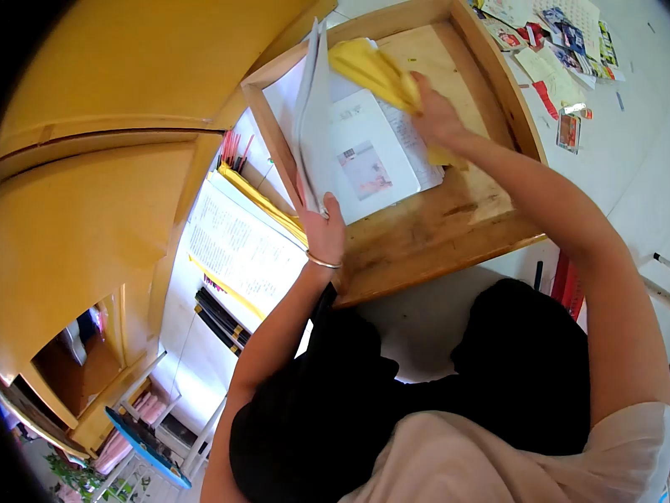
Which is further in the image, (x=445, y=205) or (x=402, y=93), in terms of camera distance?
(x=445, y=205)

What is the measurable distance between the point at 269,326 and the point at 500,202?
441mm

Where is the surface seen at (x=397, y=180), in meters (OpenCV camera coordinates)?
(0.100, -0.117, 0.401)

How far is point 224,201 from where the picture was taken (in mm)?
507

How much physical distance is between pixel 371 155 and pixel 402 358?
487 mm

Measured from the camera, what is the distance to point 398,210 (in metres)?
0.46

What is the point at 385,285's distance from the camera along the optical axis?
0.41 m

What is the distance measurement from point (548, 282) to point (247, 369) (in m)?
0.60

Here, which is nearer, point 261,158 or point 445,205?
point 445,205

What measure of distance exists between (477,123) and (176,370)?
134.2 cm

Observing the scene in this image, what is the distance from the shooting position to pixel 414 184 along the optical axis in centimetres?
39.7

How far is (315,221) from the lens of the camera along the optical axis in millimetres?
337

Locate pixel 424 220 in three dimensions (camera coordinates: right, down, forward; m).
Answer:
(0.162, -0.058, 0.445)

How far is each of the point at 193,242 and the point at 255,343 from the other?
376 mm

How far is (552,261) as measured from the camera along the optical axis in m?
0.40

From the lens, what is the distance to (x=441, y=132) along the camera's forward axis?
303mm

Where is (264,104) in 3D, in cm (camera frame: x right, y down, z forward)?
(-13.4, -26.3, 39.6)

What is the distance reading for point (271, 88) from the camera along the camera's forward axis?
401 mm

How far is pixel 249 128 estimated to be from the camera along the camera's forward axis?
481 millimetres

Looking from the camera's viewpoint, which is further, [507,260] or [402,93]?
[507,260]

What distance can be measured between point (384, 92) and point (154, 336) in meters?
1.07

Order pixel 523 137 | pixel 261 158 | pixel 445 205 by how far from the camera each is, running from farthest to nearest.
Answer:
1. pixel 261 158
2. pixel 445 205
3. pixel 523 137

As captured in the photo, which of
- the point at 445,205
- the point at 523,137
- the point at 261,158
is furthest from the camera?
the point at 261,158
